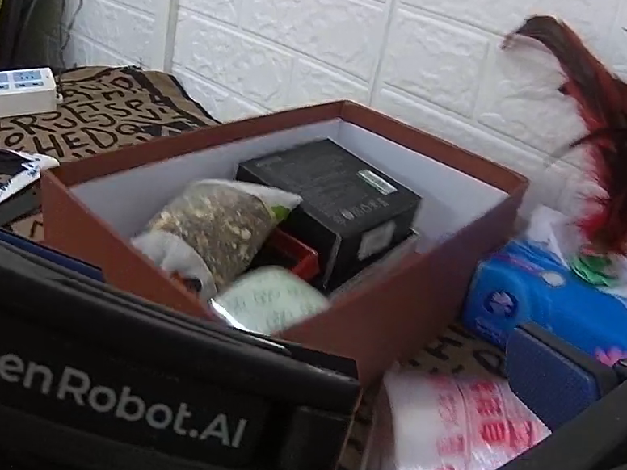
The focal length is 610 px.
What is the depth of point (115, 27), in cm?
85.0
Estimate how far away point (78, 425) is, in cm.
6.1
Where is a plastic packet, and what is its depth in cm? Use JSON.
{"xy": [209, 232], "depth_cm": 34.3}
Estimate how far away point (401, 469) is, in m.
0.281
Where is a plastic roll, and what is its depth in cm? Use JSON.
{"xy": [443, 433], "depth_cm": 29.2}
